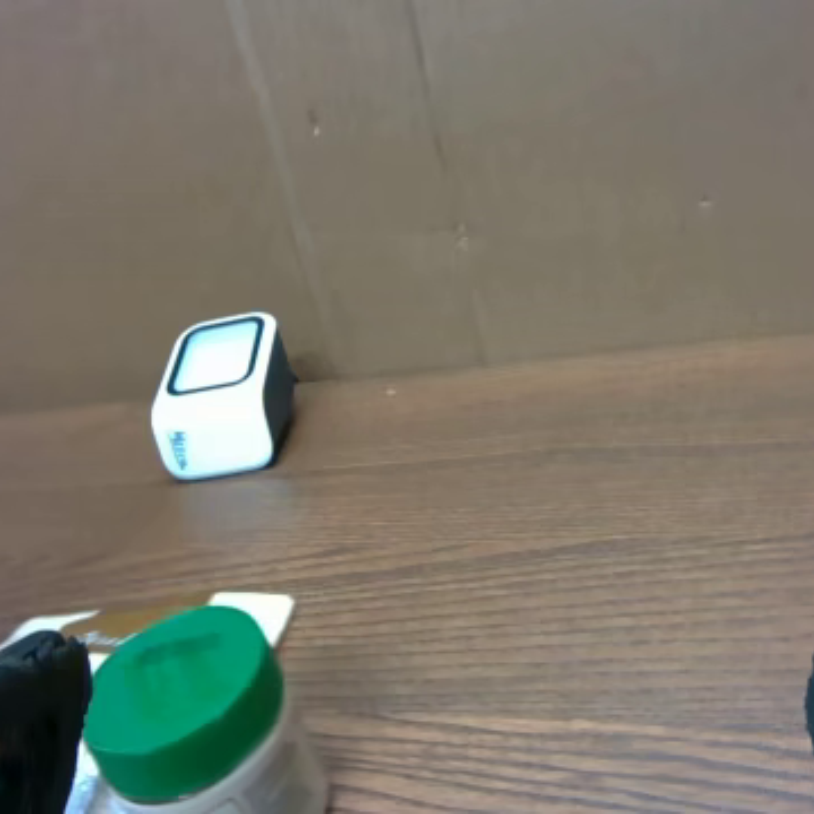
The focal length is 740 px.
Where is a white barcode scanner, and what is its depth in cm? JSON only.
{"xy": [224, 394], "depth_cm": 55.3}
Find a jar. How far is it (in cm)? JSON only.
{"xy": [193, 738], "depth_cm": 23.5}
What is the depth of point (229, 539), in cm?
48.9
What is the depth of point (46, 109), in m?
0.65
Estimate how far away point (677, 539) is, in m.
0.40
